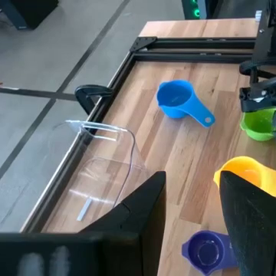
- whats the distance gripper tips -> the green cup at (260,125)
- 14.7 inches
